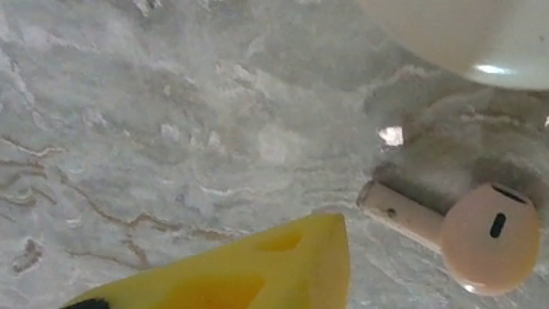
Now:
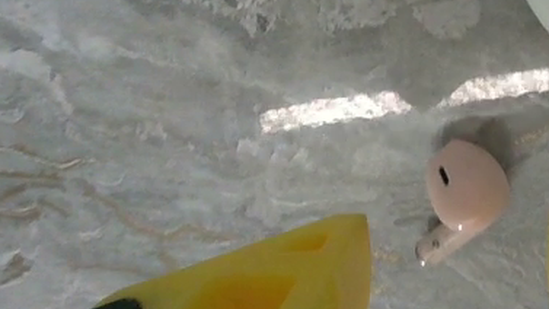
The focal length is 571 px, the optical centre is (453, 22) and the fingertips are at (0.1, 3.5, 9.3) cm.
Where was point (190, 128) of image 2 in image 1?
[121, 114]
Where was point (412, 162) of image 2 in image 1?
[311, 145]
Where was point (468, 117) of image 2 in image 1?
[349, 92]
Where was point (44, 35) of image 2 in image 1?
out of view
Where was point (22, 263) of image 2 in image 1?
[35, 248]
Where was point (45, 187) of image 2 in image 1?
[33, 175]
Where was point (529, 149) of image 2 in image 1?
[417, 128]
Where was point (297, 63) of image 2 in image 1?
[188, 41]
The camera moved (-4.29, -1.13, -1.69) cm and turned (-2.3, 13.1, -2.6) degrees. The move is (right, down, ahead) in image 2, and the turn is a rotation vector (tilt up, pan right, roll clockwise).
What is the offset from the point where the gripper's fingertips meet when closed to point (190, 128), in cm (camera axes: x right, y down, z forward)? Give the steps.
In image 1: (121, 114)
Lens distortion: small
With the camera's turn undone = (121, 114) rotated by (2.3, -13.1, 2.6) degrees = (-86, 84)
Shift in x = -86 - 190 = -276 px
Pixels from centre = -86 - 453 = -539 px
Depth = (focal length × move right - pixels from centre × move ahead) / shift = (571 × (-4.29) - (-539) × (-1.69)) / (-276) = (-2449.59 - 910.91) / (-276) = -3360.5 / (-276) = 12.2 cm
Right of the camera = (x - centre x) × depth / focal length = (190 - 453) × 12.2 / 571 = -5.6 cm
Down from the camera = (y - centre y) × depth / focal length = (128 - 22) × 12.2 / 571 = 2.3 cm
From the fingertips = (right, down, depth) - fingertips = (-5.6, 2.3, 12.2) - (0.1, 3.5, 9.3) = (-5.7, -1.2, 2.9) cm
Is that point where the fingertips would close? no
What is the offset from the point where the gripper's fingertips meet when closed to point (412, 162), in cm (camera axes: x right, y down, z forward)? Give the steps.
In image 1: (311, 145)
Lens distortion: small
With the camera's turn undone = (311, 145) rotated by (2.3, -13.1, 2.6) degrees = (157, 121)
Shift in x = 157 - 412 = -255 px
Pixels from centre = 157 - 453 = -296 px
Depth = (focal length × move right - pixels from centre × move ahead) / shift = (571 × (-4.29) - (-296) × (-1.69)) / (-255) = (-2449.59 - 500.24) / (-255) = -2949.83 / (-255) = 11.6 cm
Right of the camera = (x - centre x) × depth / focal length = (412 - 453) × 11.6 / 571 = -0.8 cm
Down from the camera = (y - centre y) × depth / focal length = (162 - 22) × 11.6 / 571 = 2.8 cm
From the fingertips = (right, down, depth) - fingertips = (-0.8, 2.8, 11.6) - (0.1, 3.5, 9.3) = (-0.9, -0.7, 2.3) cm
Is that point where the fingertips would close? no
